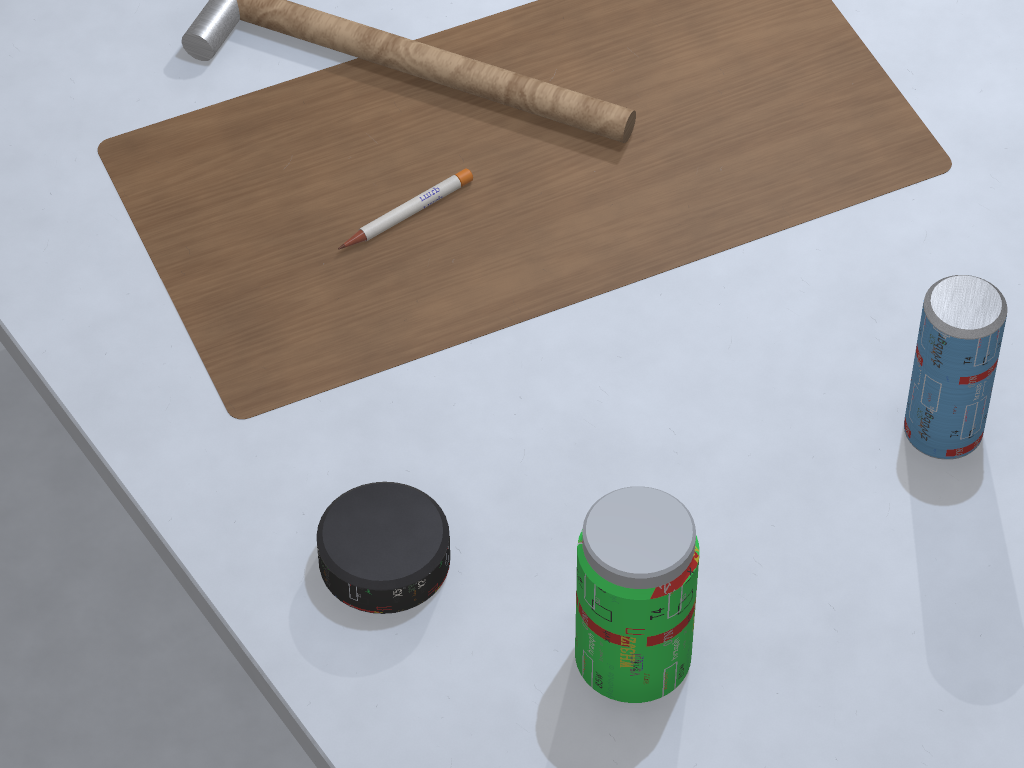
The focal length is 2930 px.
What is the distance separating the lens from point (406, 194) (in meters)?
2.10

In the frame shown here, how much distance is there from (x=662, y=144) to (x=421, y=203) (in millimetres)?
185

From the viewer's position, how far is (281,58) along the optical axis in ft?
7.16

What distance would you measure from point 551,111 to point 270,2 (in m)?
0.23

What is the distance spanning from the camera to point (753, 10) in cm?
221.0

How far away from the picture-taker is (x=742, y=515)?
191.7 centimetres

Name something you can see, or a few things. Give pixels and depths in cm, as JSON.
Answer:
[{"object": "pen", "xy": [410, 207], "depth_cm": 207.4}, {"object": "can", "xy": [954, 366], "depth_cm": 186.4}]

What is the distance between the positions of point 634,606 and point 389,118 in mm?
545

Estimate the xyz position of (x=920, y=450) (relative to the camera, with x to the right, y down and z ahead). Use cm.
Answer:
(27.1, 4.4, 194.2)

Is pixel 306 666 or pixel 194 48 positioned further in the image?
pixel 194 48

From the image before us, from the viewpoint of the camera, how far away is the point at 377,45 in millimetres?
2157

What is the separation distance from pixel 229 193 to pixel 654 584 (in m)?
0.53

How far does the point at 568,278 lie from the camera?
204.5cm

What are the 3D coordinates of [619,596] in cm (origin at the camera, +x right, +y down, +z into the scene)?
(6.4, 12.6, 173.3)

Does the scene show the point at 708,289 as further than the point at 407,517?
Yes

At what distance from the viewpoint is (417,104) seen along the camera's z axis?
84.67 inches

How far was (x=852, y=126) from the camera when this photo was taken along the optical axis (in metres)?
2.13

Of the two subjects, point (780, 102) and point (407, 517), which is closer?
point (407, 517)
